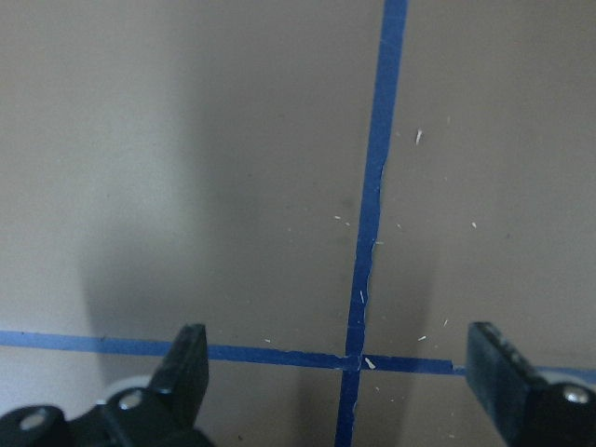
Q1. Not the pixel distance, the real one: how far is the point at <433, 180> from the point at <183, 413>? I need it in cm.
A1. Around 14.9 cm.

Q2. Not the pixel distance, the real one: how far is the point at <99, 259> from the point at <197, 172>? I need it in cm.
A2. Around 7.3 cm.

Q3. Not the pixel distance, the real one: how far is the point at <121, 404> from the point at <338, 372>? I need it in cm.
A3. Around 16.6 cm.

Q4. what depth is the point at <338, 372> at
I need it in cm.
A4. Around 24.5 cm.

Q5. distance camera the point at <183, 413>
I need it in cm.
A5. Around 11.5 cm.

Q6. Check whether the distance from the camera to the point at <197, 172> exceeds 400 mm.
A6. No.

